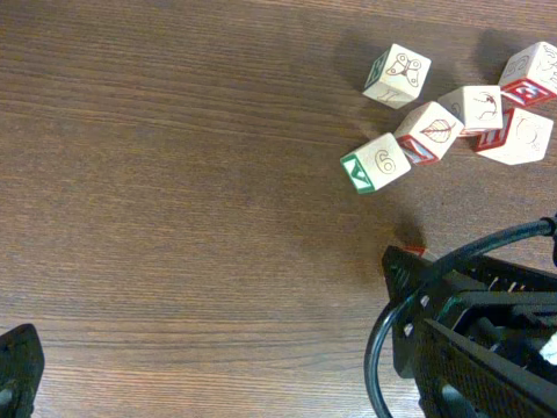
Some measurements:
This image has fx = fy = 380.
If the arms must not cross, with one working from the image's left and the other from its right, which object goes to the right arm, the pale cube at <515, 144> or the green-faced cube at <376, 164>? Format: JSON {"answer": "the pale cube"}
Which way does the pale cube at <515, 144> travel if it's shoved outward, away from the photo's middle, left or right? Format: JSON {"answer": "right"}
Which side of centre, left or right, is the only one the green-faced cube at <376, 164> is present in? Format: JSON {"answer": "right"}
